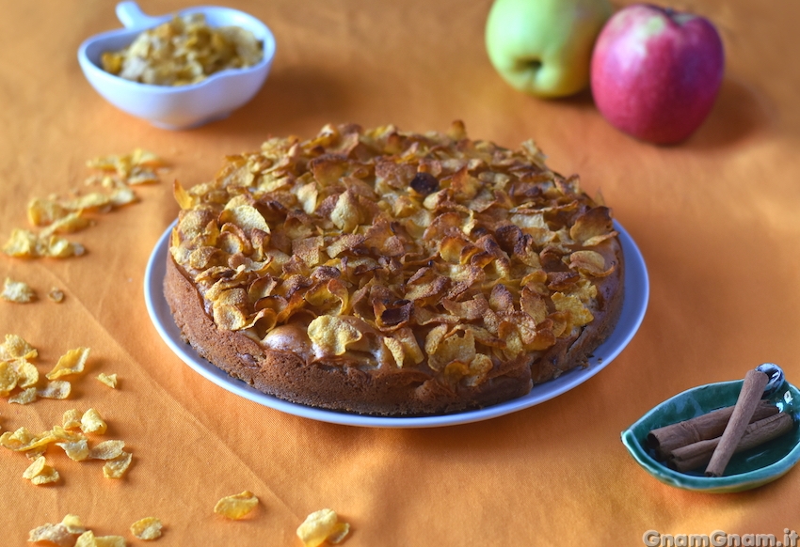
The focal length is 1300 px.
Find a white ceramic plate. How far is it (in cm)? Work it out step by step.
Location: (494, 411)
Endpoints: (174, 351), (630, 339)
Apparent span = √((630 − 174)² + (351 − 339)²) = 456 px
Physical span ≈ 23.3 cm
Depth = focal length × physical span / apparent span = 1300 × 23.3 / 456 = 66.4 cm
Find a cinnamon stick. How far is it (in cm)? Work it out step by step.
Location: (699, 429)
Endpoints: (648, 445), (776, 406)
Apparent span = √((776 − 648)² + (445 − 406)²) = 134 px
Physical span ≈ 6.3 cm
Depth = focal length × physical span / apparent span = 1300 × 6.3 / 134 = 61.1 cm
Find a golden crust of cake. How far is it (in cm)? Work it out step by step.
Location: (394, 269)
Endpoints: (168, 265), (620, 276)
Apparent span = √((620 − 168)² + (276 − 265)²) = 452 px
Physical span ≈ 23.0 cm
Depth = focal length × physical span / apparent span = 1300 × 23.0 / 452 = 66.2 cm
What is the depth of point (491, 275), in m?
0.659
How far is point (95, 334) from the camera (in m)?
0.709
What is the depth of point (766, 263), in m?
0.782
